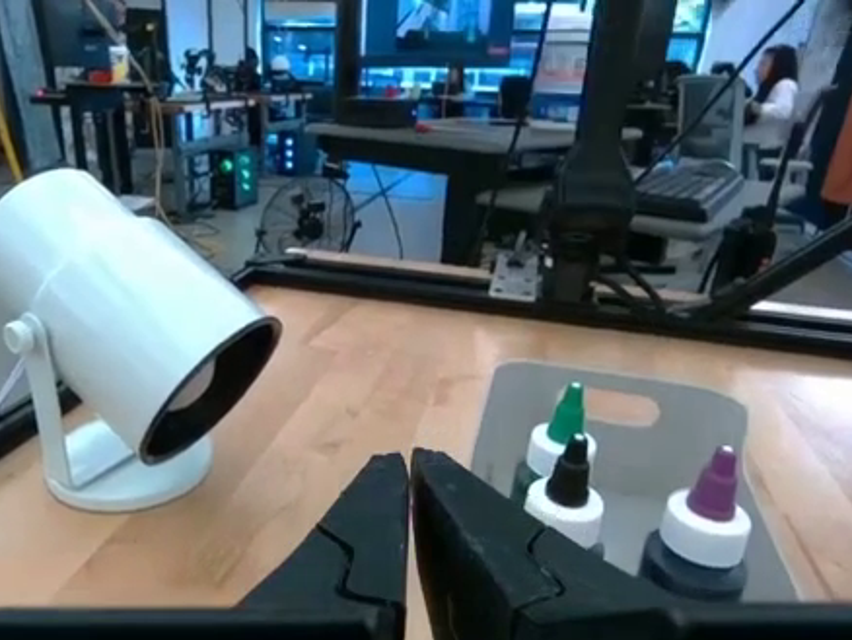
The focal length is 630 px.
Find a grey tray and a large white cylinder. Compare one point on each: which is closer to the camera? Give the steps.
Grey tray: at (652, 458), depth ≈ 38.9 cm
Large white cylinder: at (150, 321), depth ≈ 32.2 cm
Comparison: 32.2 < 38.9
Answer: large white cylinder
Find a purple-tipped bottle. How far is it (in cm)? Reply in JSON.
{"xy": [699, 541], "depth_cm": 22.3}
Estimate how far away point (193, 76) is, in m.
4.085
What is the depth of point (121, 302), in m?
0.325
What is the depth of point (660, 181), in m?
1.043
